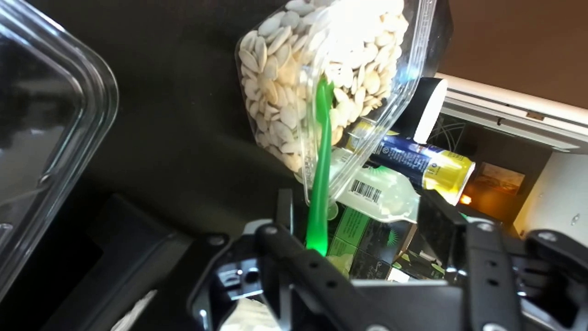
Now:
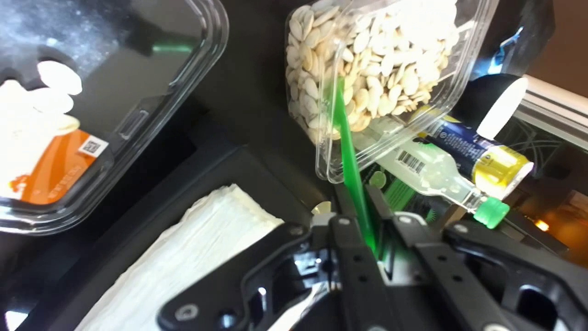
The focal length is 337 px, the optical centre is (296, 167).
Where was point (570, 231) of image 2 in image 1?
[489, 198]
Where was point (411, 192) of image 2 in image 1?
[367, 216]
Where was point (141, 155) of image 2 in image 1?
[17, 282]
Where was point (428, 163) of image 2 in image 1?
[384, 189]
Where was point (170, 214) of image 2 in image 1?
out of view
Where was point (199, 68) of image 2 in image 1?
[83, 146]
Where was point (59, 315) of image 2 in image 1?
out of view
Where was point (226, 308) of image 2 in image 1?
on the gripper
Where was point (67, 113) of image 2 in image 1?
out of view
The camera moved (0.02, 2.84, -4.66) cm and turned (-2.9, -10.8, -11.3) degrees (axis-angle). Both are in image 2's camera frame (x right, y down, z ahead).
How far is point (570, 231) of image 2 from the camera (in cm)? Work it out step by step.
Same point in image 1: (489, 198)
Lens distortion: small
Without the rotation = (489, 198) rotated by (2.9, 10.8, 11.3) degrees = (573, 233)
Parallax in x = 573 − 570 = 3 px, too small to triangulate
Estimated depth ≈ 549.0 cm
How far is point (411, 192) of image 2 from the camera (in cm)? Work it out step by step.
Same point in image 1: (367, 216)
Lens distortion: small
Without the rotation = (367, 216) rotated by (2.9, 10.8, 11.3) degrees = (426, 221)
Parallax in y = 221 − 192 = 29 px
Pixels from centre = 221 − 167 = 54 px
Depth = (focal length × move down − pixels from centre × move ahead) ÷ parallax = (337 × 2.84 − 54 × (-4.66)) ÷ 29 = (957.08 − (-251.64)) ÷ 29 = 1208.72 ÷ 29 = 41.7 cm
